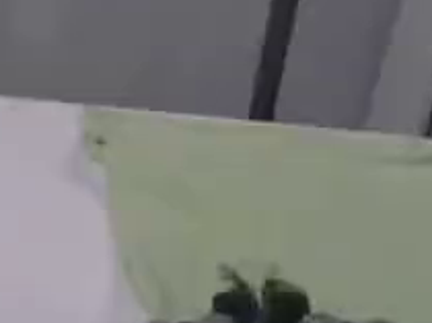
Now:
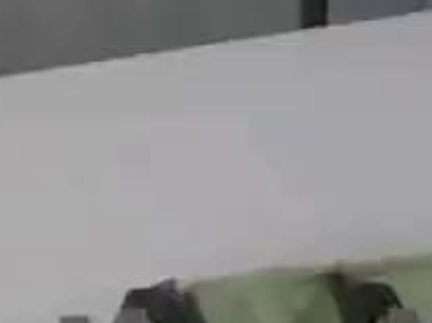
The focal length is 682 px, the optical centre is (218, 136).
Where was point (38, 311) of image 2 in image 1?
out of view
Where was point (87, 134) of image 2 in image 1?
[0, 144]
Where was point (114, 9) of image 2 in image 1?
[80, 71]
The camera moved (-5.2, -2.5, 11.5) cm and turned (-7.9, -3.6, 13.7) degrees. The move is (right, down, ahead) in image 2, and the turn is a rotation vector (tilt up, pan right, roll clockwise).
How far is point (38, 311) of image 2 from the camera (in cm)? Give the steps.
In image 1: out of view, so can't triangulate
Estimated depth: about 23.9 cm
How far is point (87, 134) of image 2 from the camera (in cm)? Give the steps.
In image 1: (0, 144)
Lens distortion: small
Without the rotation = (0, 144) rotated by (7.9, 3.6, -13.7) degrees = (42, 97)
Shift in x = 42 - 87 = -45 px
Pixels from centre = 42 - 218 = -176 px
Depth = (focal length * move right - pixels from centre * move ahead) / shift = (682 * (-5.2) - (-176) * 11.5) / (-45) = (-3546.4 - (-2024)) / (-45) = -1522.4 / (-45) = 33.8 cm
